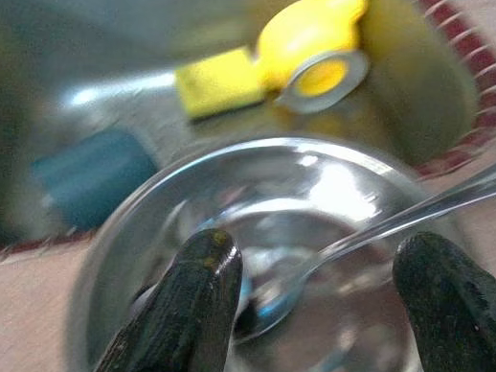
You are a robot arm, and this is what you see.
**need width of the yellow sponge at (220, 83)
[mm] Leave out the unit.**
86

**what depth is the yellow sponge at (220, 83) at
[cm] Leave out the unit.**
41.7

